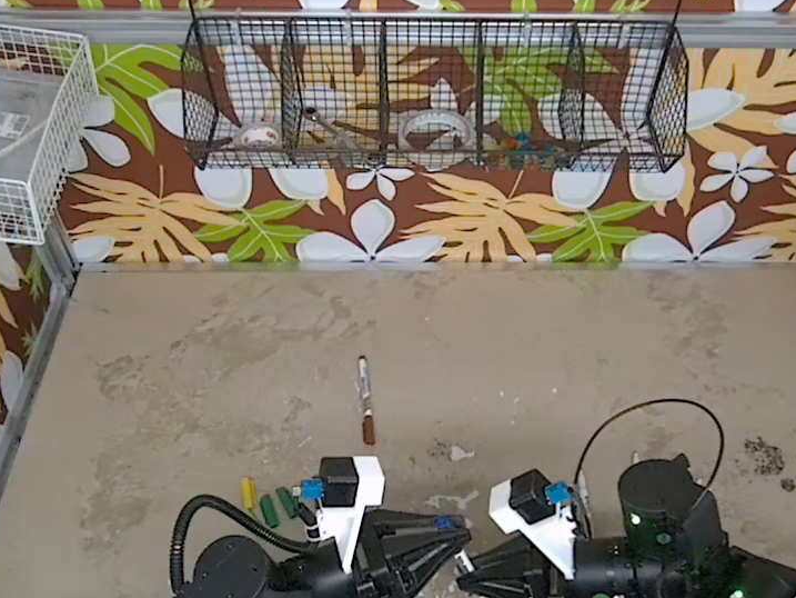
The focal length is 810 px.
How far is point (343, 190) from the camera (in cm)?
115.7
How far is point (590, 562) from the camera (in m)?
0.670
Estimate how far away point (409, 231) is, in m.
1.229
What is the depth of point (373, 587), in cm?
63.6
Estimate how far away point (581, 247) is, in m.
1.241
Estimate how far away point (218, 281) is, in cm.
123.9
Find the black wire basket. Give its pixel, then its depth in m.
(386, 77), 0.983 m
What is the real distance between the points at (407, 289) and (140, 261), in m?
0.423
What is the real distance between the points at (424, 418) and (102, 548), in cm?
41.7
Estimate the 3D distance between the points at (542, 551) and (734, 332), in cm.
64.6
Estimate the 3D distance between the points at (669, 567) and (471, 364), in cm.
52.8
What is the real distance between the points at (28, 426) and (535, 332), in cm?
69.7
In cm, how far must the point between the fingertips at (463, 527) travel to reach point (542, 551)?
7.7
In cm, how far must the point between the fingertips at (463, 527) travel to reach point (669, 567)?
17.3
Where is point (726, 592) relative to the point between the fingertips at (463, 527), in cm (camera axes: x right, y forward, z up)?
19.3, -8.7, -3.1
